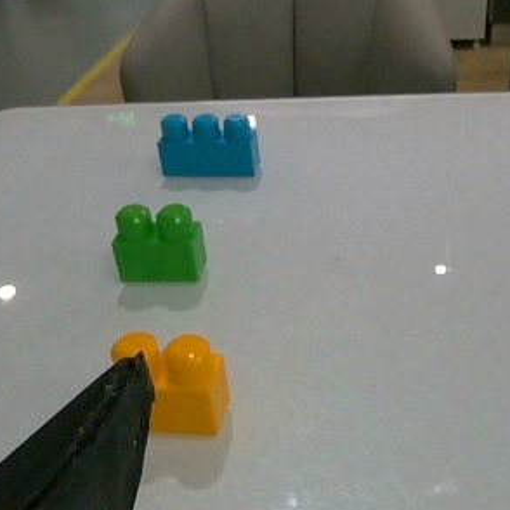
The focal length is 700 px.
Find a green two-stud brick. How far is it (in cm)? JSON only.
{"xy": [160, 247], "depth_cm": 53.1}
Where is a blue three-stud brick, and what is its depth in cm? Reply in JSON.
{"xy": [207, 144], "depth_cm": 68.5}
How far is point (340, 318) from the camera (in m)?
0.508
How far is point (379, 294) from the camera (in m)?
0.532
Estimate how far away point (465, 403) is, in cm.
43.1
